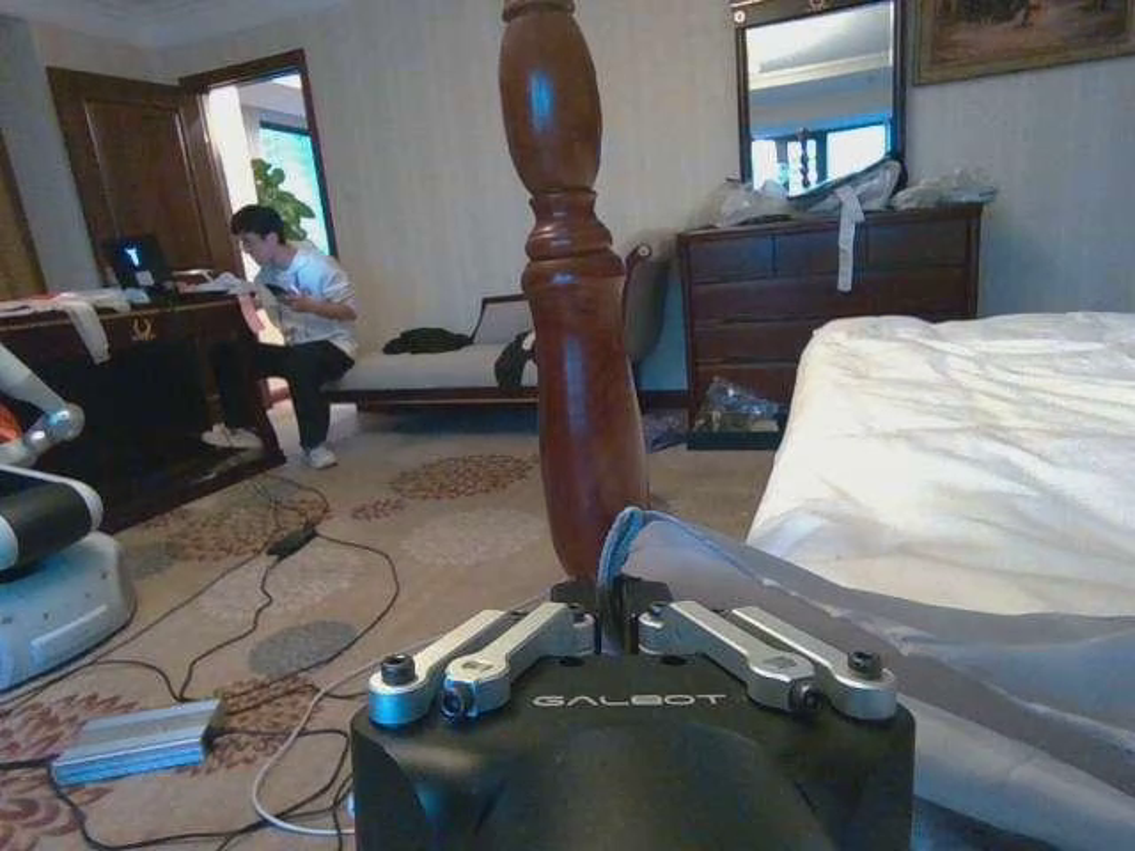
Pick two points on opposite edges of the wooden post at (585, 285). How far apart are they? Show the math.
Real size ≈ 8.3 cm
Edges: (526, 292), (621, 282)
Size in pixels = √((621 − 526)² + (292 − 282)²) = 96 px
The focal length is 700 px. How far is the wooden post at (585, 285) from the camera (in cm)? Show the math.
Depth = focal length × real size ÷ size in pixels = 700 × 8.3 ÷ 96 = 60.5 cm
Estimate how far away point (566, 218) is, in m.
0.572
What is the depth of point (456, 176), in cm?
379.0
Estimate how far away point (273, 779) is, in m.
1.212
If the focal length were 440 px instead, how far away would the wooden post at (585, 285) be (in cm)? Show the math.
Depth = focal length × real size ÷ size in pixels = 440 × 8.3 ÷ 96 = 38.0 cm
